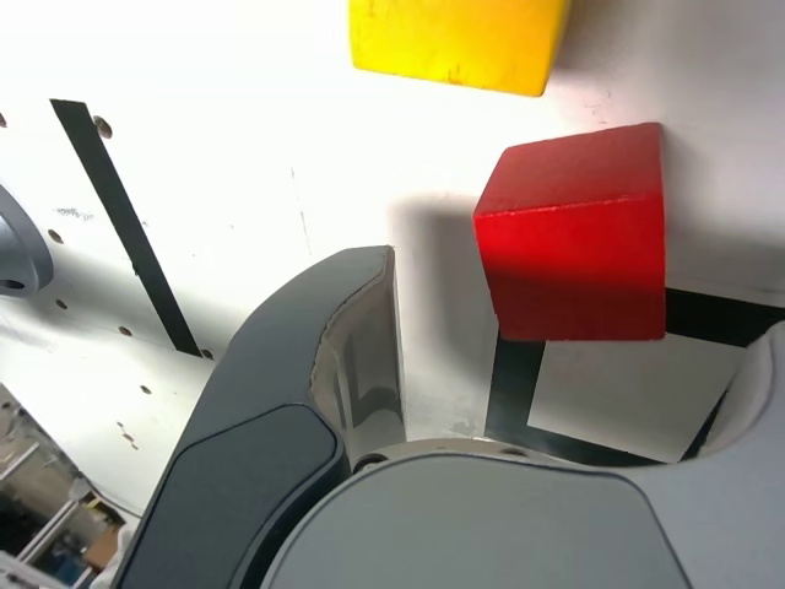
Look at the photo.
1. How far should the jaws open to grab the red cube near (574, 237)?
around 4.0 centimetres
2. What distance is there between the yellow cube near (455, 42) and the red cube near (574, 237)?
around 4.8 centimetres
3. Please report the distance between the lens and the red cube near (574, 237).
around 10.6 centimetres
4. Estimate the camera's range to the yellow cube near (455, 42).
around 8.9 centimetres
